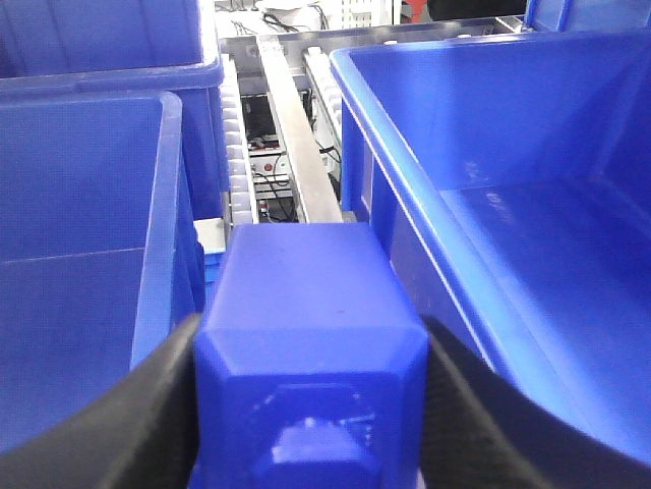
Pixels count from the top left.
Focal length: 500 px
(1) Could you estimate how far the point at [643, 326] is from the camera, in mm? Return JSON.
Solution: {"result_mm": 409}
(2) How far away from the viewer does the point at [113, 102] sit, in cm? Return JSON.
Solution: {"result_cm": 39.1}
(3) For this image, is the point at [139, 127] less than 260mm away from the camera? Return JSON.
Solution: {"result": false}
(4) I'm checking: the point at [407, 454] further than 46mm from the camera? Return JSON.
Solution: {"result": true}
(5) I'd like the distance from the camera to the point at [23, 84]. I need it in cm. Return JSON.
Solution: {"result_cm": 39.4}
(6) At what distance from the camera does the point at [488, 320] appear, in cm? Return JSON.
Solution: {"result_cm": 21.0}
